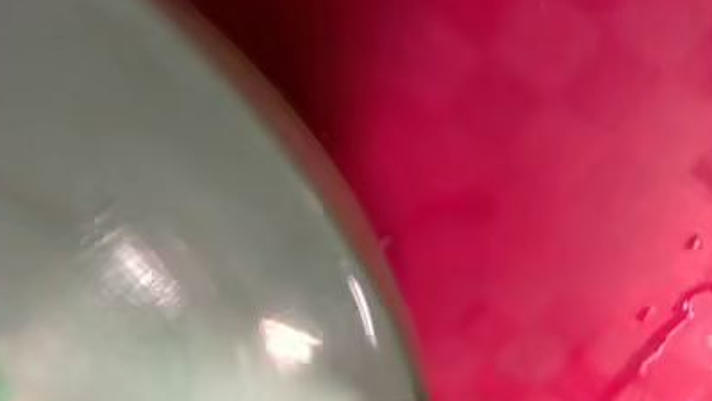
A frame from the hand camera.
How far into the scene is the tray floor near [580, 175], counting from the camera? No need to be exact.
approx. 9 cm

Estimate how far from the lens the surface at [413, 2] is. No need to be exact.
approx. 8 cm

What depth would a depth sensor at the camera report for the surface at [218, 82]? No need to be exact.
approx. 9 cm

